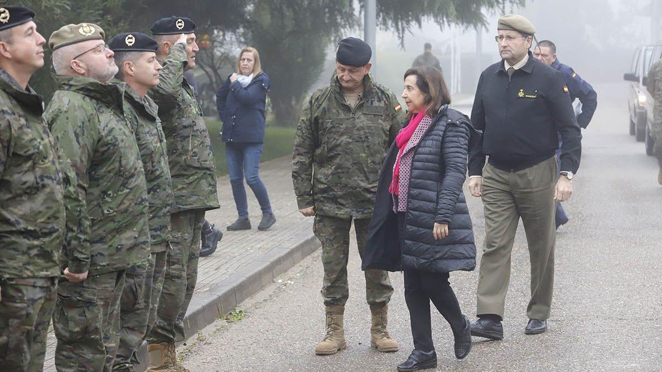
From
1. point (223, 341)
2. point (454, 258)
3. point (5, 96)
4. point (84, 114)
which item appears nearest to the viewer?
point (5, 96)

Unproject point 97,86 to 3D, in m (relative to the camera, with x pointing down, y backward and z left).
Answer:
(-0.43, -4.13, 1.01)

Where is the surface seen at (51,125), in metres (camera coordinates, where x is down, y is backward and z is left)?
(-0.26, -4.07, 1.19)

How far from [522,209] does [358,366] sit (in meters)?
1.56

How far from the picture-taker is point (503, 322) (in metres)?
6.68

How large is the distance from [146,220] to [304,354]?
2.06m

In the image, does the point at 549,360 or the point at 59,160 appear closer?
the point at 59,160

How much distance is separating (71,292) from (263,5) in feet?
48.3

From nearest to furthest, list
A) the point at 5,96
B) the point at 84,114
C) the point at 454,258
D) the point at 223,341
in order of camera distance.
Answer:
the point at 5,96 < the point at 84,114 < the point at 454,258 < the point at 223,341

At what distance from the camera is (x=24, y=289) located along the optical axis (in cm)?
340

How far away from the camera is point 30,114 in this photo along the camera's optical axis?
3.46m

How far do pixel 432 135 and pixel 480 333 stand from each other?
4.75 ft

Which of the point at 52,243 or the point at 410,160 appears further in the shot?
the point at 410,160

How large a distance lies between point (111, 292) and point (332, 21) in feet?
50.7

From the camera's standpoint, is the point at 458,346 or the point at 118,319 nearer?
the point at 118,319

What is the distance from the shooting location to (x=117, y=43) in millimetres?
4715

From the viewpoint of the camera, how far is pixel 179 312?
546 cm

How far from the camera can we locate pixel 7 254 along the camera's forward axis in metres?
3.34

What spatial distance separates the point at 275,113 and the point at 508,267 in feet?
61.2

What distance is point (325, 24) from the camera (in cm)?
1923

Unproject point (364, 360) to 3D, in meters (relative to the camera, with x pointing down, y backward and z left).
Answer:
(1.07, -5.86, -0.21)

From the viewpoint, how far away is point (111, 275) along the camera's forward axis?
4.17 meters

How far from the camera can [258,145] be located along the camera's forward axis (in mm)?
10336
